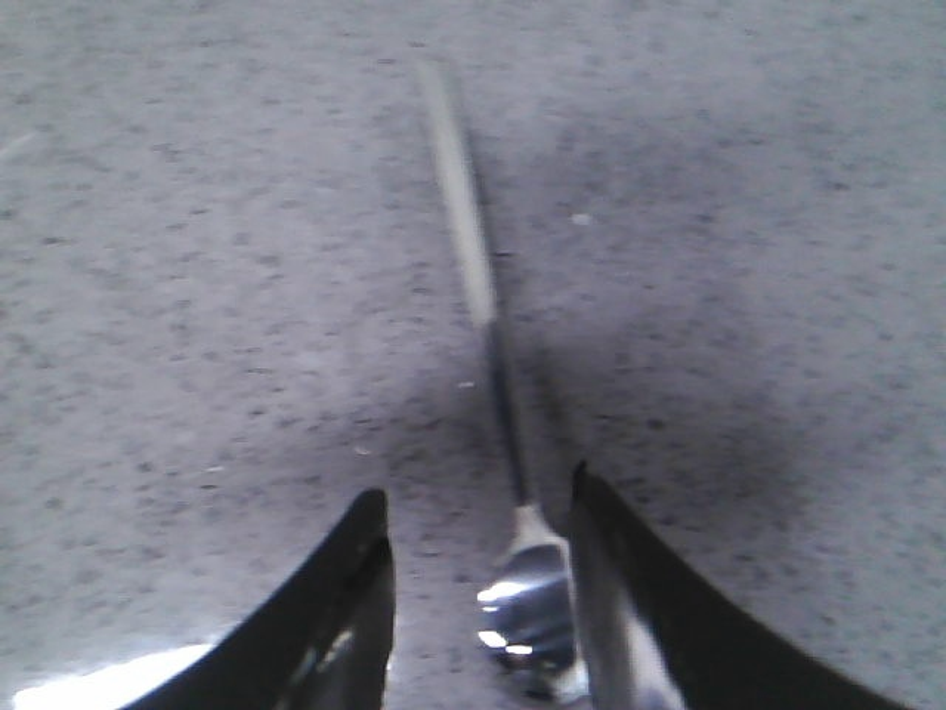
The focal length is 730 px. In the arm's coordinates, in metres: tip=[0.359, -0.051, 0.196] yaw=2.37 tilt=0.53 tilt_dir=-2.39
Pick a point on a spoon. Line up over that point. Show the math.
Spoon: pixel (526, 607)
Spot straight below the gripper: (478, 507)
Offset right in the picture ≈ 0.013 m
Offset up in the picture ≈ -0.026 m
Picture right, in the arm's axes = (cos(yaw), sin(yaw)) = (cos(2.37), sin(2.37)) = (-0.717, 0.697)
Picture up, in the arm's axes = (-sin(yaw), cos(yaw)) = (-0.697, -0.717)
Move = offset right * picture right + offset up * picture up = 0.013 * (-0.717, 0.697) + (-0.026) * (-0.697, -0.717) = (0.009, 0.028) m
Target = tip + move = (0.359, -0.051) + (0.009, 0.028) = (0.368, -0.023) m
Distance to move = sqrt(0.009^2 + 0.028^2) = 0.029 m
Lined up to begin with (within 0.02 m)? 0.029 >= 0.02, so no
